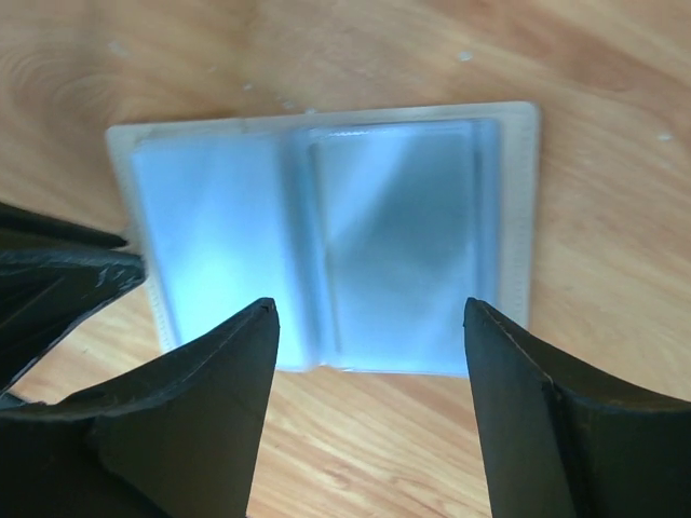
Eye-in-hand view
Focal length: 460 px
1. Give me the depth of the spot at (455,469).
20.9 cm
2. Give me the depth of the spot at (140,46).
17.2 cm
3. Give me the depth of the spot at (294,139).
16.4 cm
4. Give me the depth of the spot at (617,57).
13.6 cm
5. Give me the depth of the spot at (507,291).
17.2 cm
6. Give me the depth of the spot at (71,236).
16.8 cm
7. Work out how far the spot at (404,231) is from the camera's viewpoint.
16.6 cm
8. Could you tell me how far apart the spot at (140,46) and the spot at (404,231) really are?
11.8 cm
